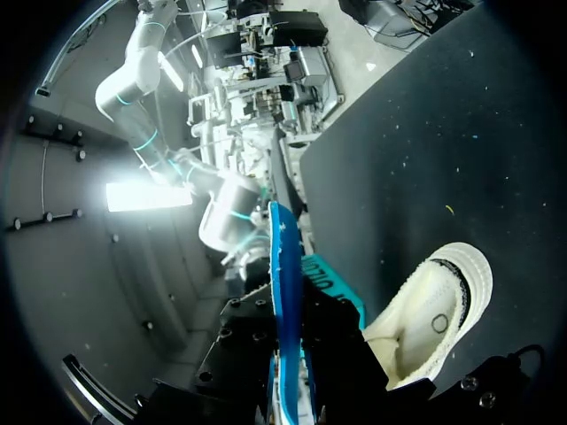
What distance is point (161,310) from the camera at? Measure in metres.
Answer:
2.452 metres
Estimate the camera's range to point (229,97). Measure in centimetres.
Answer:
166.4 centimetres
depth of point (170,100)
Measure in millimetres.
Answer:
3120 millimetres
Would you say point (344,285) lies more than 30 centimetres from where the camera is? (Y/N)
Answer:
Y
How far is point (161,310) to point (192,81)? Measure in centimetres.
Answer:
552.1 centimetres
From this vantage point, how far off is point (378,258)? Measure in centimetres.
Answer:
27.0 centimetres
